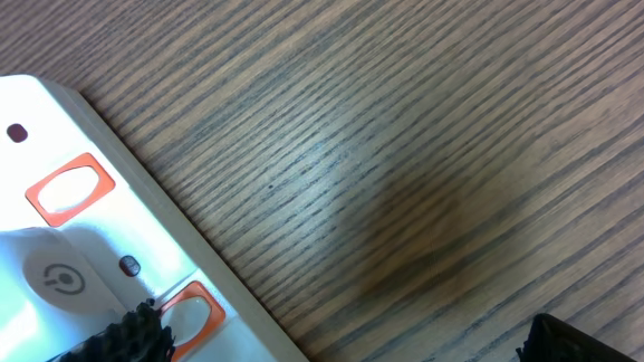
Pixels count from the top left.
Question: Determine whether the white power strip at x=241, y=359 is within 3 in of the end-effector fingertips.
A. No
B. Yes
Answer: B. Yes

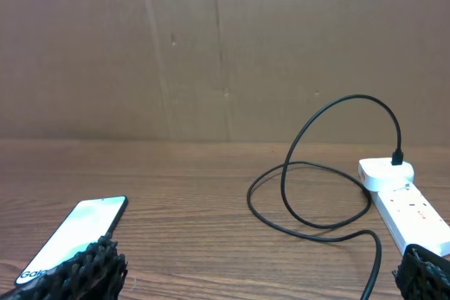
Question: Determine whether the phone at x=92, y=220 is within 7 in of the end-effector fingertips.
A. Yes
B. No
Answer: B. No

